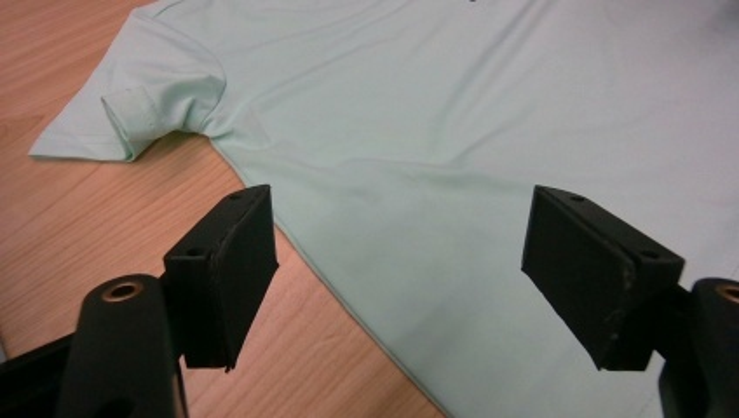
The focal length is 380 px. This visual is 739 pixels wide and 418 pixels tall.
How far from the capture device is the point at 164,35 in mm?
273

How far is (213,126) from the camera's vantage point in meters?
0.215

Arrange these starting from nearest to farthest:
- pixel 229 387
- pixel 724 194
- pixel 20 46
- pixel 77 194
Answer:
pixel 229 387
pixel 724 194
pixel 77 194
pixel 20 46

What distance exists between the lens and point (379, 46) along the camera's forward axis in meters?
0.252

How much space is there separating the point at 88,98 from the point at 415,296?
24.1 centimetres

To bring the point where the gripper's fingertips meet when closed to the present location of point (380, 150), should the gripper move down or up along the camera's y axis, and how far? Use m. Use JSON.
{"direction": "up", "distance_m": 0.039}

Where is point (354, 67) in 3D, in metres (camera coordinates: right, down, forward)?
(-0.010, -0.091, 0.242)

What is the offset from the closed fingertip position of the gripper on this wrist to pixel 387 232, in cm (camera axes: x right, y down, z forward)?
(-0.1, 0.3, 6.4)

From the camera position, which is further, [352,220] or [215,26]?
[215,26]

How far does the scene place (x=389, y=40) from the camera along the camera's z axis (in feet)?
0.834

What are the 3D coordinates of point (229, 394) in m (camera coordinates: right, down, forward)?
(-0.054, 0.071, 0.144)

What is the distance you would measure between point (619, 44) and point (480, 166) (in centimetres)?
14.0

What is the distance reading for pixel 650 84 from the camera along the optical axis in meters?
0.220

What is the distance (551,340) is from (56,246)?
0.231 m

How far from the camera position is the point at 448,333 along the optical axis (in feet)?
0.499

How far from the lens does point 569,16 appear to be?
259 millimetres

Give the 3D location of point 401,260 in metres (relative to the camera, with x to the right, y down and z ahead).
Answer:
(0.014, 0.023, 0.170)

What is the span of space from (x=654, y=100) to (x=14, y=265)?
34.5cm

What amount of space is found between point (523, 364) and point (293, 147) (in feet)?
0.499

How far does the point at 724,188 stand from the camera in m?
0.180

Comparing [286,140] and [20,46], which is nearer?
[286,140]

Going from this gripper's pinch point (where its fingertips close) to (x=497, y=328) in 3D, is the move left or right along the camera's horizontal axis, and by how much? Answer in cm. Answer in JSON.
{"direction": "right", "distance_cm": 4.2}

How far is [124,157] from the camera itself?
20.9cm

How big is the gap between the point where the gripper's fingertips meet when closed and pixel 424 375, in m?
0.065

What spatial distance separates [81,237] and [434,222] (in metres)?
0.174

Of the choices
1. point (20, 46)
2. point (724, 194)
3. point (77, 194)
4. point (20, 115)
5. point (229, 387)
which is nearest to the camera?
point (229, 387)

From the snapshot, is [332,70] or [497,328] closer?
[497,328]
